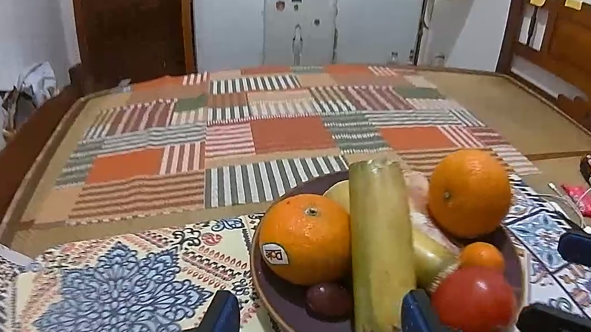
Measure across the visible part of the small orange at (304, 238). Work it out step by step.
Physical size ≈ 5.7 cm
Edges: (304, 194), (304, 285)
Apparent size = 285 − 194 = 91 px
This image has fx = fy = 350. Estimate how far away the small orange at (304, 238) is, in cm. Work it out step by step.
Depth = focal length × physical size / apparent size = 350 × 5.7 / 91 = 21.9 cm
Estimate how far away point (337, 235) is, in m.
0.21
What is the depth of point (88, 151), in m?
0.72
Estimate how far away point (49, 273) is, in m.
0.22
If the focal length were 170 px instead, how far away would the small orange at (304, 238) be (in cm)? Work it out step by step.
Depth = focal length × physical size / apparent size = 170 × 5.7 / 91 = 10.6 cm
